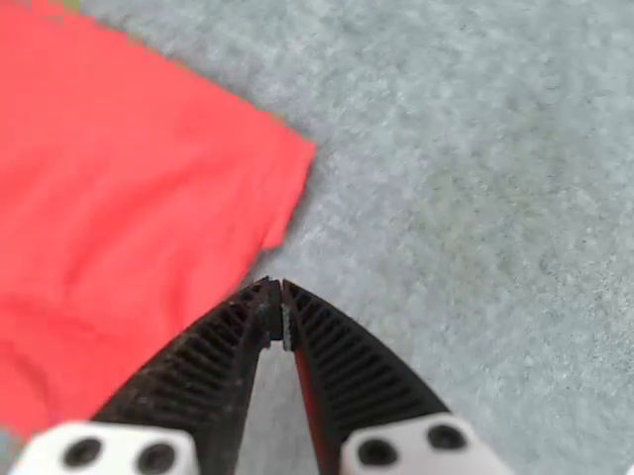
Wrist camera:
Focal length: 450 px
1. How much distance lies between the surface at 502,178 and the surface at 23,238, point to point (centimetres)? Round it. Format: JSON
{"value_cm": 26}
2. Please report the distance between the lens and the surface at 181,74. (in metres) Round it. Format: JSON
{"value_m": 0.21}
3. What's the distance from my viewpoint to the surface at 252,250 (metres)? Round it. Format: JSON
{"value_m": 0.23}
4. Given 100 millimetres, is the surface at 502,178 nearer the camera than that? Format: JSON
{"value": false}
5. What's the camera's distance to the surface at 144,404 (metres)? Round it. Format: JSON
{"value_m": 0.09}
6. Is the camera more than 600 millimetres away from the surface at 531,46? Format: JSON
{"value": false}
